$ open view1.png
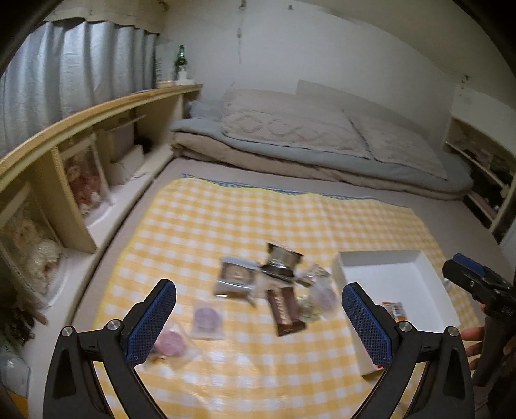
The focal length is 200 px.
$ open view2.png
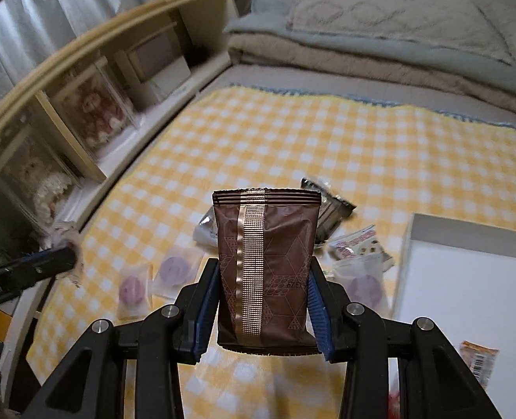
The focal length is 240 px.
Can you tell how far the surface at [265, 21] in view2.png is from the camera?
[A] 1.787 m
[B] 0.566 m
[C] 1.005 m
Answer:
B
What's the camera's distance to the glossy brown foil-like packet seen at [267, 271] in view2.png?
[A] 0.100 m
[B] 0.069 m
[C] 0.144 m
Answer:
A
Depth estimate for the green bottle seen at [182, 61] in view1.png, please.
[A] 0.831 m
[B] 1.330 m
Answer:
A
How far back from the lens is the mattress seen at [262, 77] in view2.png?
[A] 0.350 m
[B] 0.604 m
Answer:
B
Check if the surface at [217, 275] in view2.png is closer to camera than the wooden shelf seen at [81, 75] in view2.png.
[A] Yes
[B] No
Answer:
A
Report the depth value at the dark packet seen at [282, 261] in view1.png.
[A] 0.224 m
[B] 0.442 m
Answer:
B
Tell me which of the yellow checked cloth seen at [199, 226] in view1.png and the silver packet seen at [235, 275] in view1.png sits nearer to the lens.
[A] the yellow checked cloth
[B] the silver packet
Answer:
B
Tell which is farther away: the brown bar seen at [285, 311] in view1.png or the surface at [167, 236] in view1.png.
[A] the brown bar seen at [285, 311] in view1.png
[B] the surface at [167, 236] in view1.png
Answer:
B
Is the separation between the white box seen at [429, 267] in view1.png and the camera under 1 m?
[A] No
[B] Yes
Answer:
B
